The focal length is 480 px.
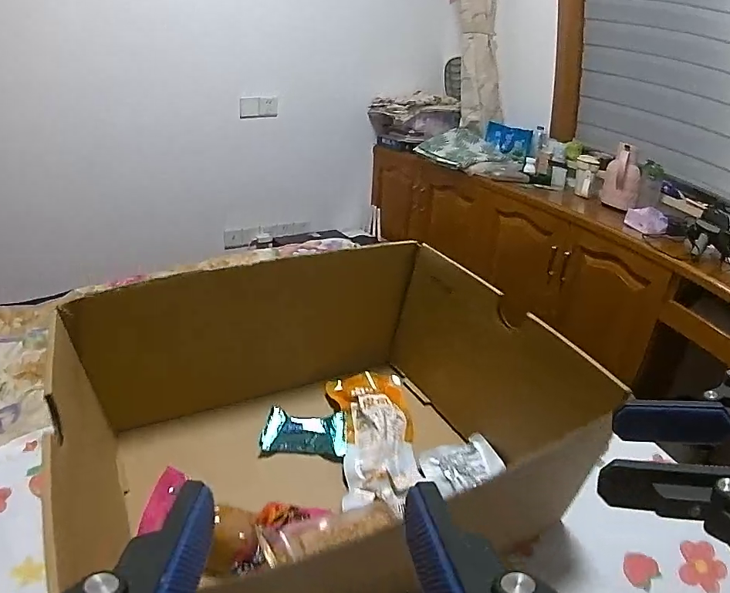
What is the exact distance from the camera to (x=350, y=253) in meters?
0.391

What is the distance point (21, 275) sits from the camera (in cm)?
163.8

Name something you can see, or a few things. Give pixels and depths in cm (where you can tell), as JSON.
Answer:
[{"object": "grey roller shutter", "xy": [725, 28]}, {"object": "plain white wall", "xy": [98, 89], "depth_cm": 153.8}, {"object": "switch plate", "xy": [252, 106], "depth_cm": 191.8}]

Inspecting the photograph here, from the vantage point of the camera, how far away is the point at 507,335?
1.102 feet

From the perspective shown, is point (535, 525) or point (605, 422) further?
point (535, 525)

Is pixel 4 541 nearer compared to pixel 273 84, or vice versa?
pixel 4 541

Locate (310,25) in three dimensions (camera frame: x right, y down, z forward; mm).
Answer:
(-205, -1232, 1880)

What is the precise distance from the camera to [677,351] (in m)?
1.326

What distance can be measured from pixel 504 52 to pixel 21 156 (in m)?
2.108

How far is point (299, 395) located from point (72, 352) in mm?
197

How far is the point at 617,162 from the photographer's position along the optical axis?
1433 millimetres

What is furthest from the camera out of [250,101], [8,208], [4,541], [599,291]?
[250,101]

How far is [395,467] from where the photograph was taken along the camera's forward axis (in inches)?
12.84

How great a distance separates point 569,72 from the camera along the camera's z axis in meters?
1.690

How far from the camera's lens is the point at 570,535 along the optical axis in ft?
0.958

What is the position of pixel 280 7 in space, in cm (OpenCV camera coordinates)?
(-32.1, -128.4, 177.6)

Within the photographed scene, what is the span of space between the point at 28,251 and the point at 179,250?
0.687 metres

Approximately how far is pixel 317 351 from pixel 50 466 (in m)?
0.268
